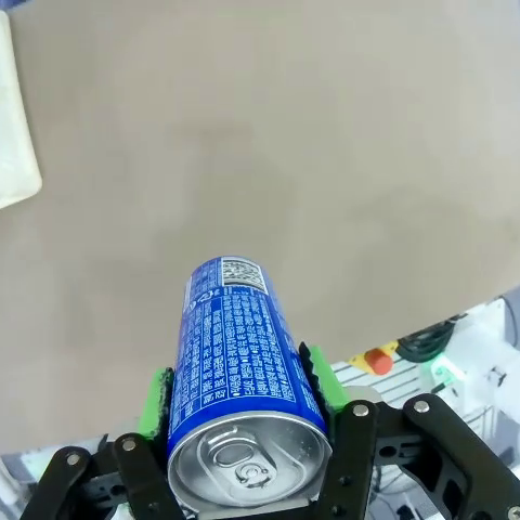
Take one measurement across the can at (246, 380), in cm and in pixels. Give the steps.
Physical size ≈ 4.4 cm
Opposite edges: (172, 390), (305, 373)
Size in the image = √((305 − 172)² + (390 − 373)²) = 134 px
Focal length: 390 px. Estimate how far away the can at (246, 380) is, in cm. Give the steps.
Distance from the camera = focal length × physical size ÷ size in the image = 390 × 4.4 ÷ 134 = 12.8 cm
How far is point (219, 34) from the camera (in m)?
0.418
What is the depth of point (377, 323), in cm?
54.7
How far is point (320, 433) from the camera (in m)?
0.098
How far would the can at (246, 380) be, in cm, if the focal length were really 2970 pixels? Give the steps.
Distance from the camera = focal length × physical size ÷ size in the image = 2970 × 4.4 ÷ 134 = 97.5 cm
